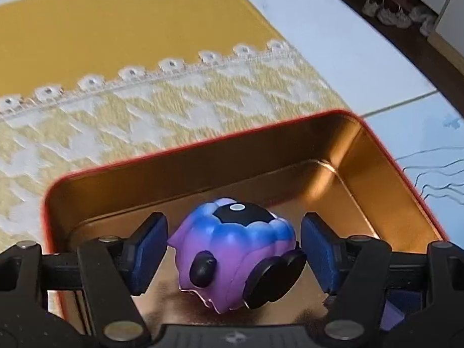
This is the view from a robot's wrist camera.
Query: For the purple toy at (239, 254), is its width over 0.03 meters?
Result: Yep.
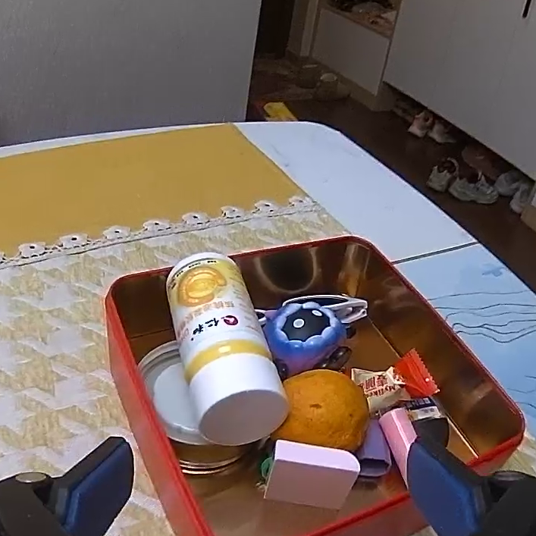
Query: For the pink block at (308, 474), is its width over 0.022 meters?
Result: Yep.
